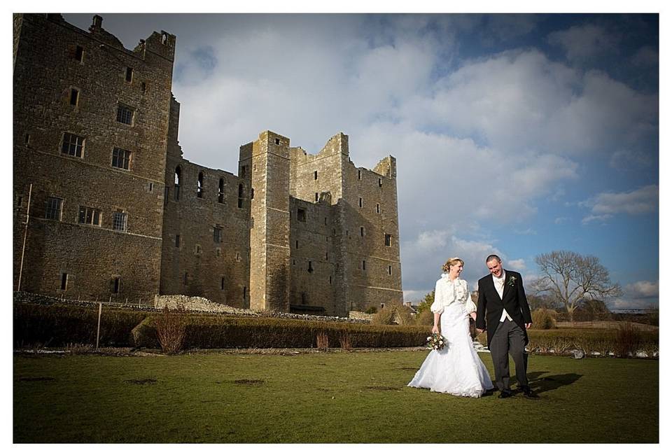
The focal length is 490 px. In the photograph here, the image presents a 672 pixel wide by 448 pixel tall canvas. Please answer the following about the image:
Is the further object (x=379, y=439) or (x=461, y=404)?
(x=461, y=404)

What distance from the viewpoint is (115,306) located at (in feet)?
69.5

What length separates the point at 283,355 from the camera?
1433cm

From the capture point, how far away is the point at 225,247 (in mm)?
34219

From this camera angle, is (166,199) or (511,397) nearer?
(511,397)

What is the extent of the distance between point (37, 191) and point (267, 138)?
16747 mm

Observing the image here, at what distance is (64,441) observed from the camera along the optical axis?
4477 millimetres

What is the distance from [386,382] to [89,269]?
21.1m

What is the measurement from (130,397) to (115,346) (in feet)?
25.7

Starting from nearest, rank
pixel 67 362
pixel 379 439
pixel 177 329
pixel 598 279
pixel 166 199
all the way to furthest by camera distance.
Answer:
pixel 379 439, pixel 67 362, pixel 177 329, pixel 166 199, pixel 598 279

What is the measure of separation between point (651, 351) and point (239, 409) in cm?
1495

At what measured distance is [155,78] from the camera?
2938 centimetres

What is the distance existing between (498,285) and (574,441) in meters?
3.15

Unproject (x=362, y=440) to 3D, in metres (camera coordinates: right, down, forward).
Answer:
(0.25, 2.10, 4.71)

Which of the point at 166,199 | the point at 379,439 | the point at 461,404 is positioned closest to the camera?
the point at 379,439

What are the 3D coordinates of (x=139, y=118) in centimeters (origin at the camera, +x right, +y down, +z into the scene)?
(-1139, -611, 2825)

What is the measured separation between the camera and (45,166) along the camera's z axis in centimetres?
2392

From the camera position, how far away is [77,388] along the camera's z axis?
668 centimetres

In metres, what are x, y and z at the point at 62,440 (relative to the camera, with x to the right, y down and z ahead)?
(-2.52, 2.00, 4.49)

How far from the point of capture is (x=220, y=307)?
2689 cm

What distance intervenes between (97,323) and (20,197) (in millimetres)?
13534

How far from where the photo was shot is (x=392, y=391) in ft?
24.9

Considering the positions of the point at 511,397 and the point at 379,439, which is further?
the point at 511,397
